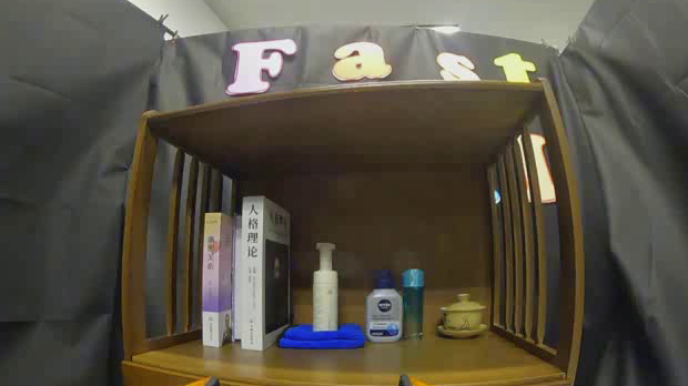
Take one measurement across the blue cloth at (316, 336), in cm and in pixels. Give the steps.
True size ≈ 12.7 cm
Edge pixels: (282, 336), (364, 336)
Apparent size = 364 − 282 = 82 px
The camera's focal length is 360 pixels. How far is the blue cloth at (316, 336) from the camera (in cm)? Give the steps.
Distance = focal length × true size ÷ apparent size = 360 × 12.7 ÷ 82 = 55.8 cm
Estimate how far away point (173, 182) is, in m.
0.547
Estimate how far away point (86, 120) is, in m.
0.964
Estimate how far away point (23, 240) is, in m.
0.707
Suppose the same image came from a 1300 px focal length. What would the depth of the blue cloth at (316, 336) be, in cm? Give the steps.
Distance = focal length × true size ÷ apparent size = 1300 × 12.7 ÷ 82 = 201.3 cm
